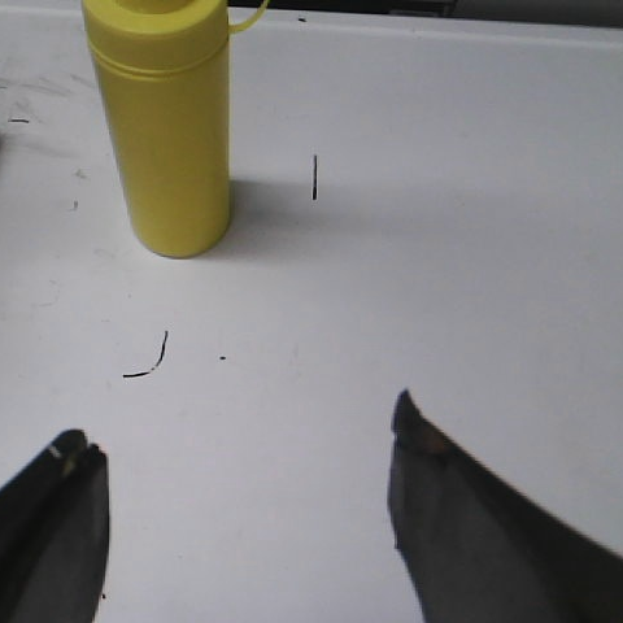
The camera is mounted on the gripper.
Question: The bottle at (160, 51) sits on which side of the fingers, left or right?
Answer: Pretty sure it's left.

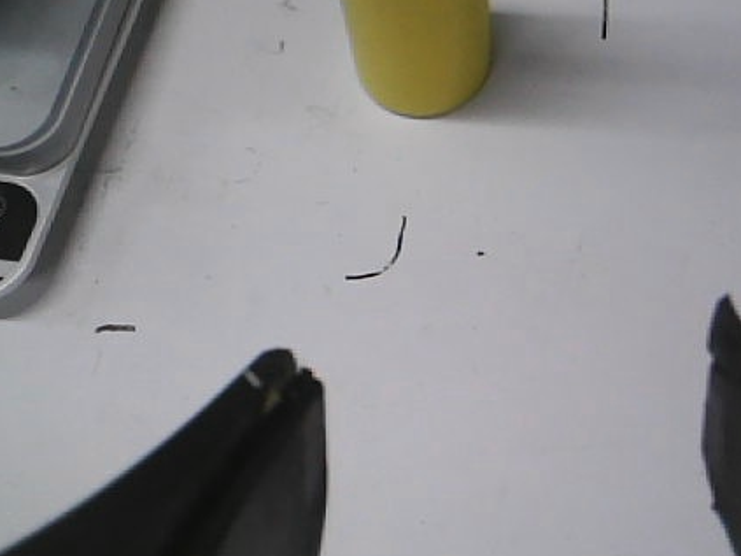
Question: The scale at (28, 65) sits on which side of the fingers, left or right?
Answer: Pretty sure it's left.

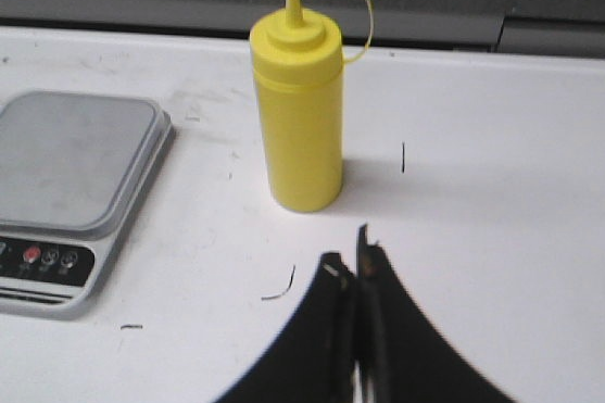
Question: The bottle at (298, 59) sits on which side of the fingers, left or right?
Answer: Pretty sure it's left.

